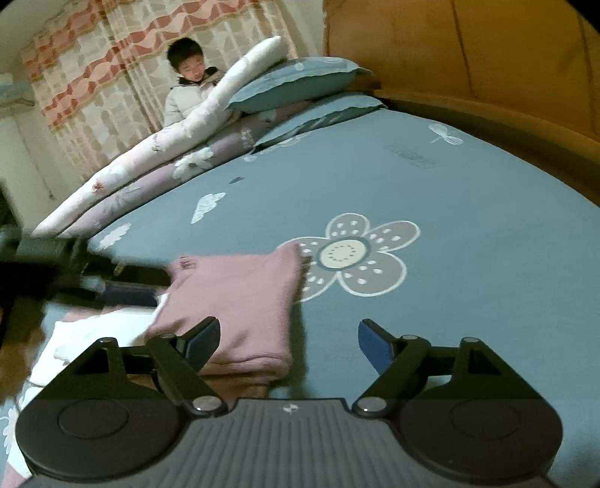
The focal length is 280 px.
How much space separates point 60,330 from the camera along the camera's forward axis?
1.236 feet

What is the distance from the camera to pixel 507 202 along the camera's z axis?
0.778ft

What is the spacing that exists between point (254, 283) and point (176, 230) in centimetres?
32.4

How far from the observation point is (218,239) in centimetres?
41.8

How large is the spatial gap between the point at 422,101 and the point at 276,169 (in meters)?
0.372

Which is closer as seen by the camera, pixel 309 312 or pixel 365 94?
pixel 309 312

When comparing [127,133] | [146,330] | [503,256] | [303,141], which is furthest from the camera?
[127,133]

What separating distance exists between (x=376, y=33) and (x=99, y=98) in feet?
7.911

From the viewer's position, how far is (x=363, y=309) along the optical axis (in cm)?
21.8

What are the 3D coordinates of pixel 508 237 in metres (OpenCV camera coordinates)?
(0.206, -0.020, 0.204)

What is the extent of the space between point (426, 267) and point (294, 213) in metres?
0.217

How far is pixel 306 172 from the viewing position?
1.656 feet

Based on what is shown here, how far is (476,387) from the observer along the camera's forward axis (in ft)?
0.172

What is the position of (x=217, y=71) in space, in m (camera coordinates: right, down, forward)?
(-0.415, -1.072, 1.308)

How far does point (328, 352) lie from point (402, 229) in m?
0.155

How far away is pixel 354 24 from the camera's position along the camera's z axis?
70.0 cm

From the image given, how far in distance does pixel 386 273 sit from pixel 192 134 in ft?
2.694

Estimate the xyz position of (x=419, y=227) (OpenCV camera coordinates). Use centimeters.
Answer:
(13.4, -3.2, 26.9)

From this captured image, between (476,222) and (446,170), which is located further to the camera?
(446,170)

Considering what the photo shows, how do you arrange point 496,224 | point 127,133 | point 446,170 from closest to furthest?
point 496,224 < point 446,170 < point 127,133

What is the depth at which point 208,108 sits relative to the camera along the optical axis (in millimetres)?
768

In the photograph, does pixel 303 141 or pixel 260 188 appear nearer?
pixel 260 188

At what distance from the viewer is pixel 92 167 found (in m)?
2.133
